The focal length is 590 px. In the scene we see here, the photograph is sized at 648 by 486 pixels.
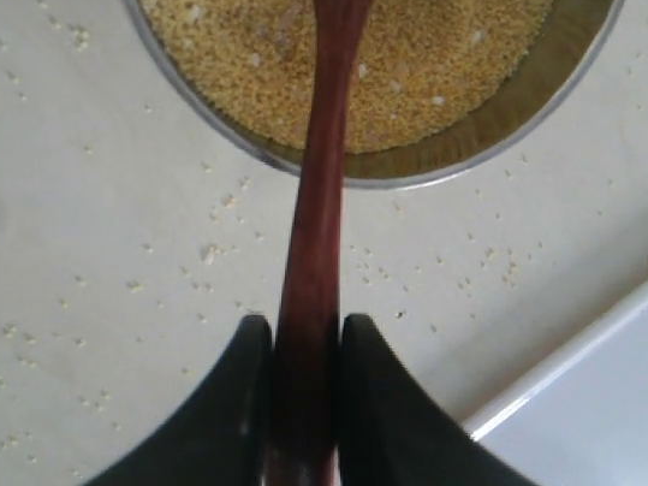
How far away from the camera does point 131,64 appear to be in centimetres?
18.5

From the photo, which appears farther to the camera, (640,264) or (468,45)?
(640,264)

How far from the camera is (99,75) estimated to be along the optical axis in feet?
0.600

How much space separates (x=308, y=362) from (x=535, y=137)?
6.89 inches

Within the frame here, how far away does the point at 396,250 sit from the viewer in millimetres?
235

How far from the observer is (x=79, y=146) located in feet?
0.614

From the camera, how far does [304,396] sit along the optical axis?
0.102 metres

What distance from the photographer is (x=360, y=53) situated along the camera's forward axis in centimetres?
16.4

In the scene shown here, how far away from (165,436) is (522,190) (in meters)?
0.203

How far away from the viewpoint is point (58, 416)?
0.211 m

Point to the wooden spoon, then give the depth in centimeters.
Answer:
(324, 178), 11.0 centimeters

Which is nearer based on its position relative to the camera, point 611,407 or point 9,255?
point 9,255

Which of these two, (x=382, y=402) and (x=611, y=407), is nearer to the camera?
(x=382, y=402)

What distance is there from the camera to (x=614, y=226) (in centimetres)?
26.6

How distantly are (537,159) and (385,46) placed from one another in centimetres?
10.5

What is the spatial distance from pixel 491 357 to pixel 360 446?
18.9 centimetres

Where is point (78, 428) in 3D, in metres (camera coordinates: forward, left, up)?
(0.215, 0.087, -0.066)

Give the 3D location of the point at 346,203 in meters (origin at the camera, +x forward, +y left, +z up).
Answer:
(0.222, -0.009, 0.015)

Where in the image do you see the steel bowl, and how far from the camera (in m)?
(586, 64), 0.160 m

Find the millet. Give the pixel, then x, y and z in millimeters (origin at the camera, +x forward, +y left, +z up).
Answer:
(456, 46), at (171, -39, 57)
